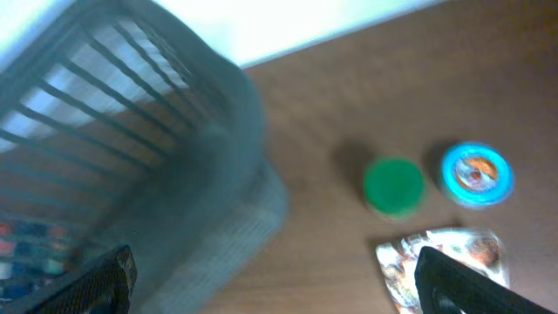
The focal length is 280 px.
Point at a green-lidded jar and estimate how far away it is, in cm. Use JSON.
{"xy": [394, 178], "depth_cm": 32.7}
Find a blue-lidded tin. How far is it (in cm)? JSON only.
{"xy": [477, 174], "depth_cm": 34.7}
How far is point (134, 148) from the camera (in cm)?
46.9
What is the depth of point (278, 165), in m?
0.466
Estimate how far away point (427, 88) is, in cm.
43.2
